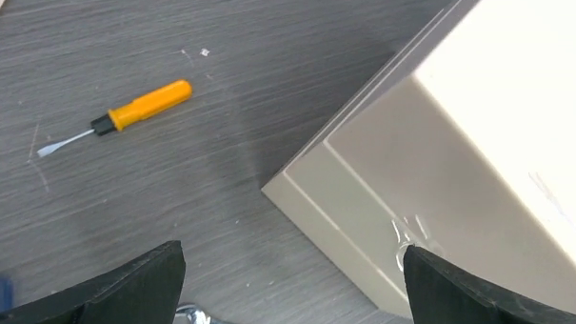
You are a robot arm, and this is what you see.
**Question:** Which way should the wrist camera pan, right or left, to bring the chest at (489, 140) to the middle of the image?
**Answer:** right

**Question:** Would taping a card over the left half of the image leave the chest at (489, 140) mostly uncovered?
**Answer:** yes

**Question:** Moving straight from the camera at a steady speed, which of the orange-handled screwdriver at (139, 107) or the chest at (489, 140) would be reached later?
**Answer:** the orange-handled screwdriver

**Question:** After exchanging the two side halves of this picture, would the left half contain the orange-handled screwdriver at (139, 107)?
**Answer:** no

